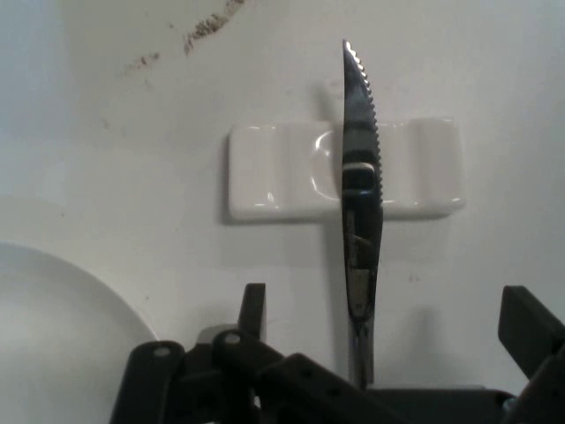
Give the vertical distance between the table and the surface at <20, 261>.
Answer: 19 mm
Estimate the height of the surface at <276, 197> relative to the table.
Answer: 15 mm
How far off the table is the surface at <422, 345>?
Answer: 0 mm
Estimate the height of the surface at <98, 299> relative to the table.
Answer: 16 mm
